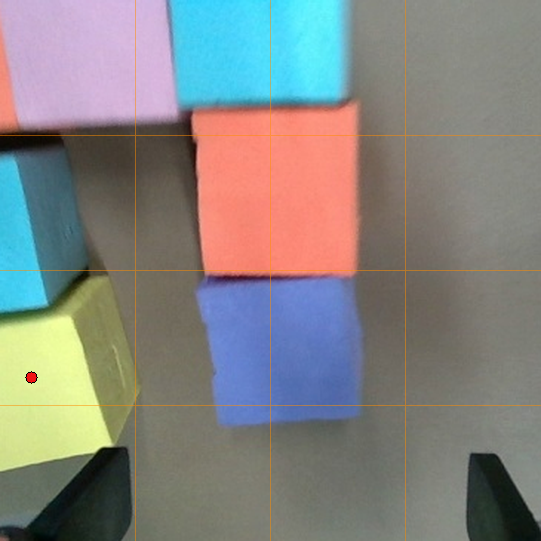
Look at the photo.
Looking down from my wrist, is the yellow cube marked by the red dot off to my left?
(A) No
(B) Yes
B
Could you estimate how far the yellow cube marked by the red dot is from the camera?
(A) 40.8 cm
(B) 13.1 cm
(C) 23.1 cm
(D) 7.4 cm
C
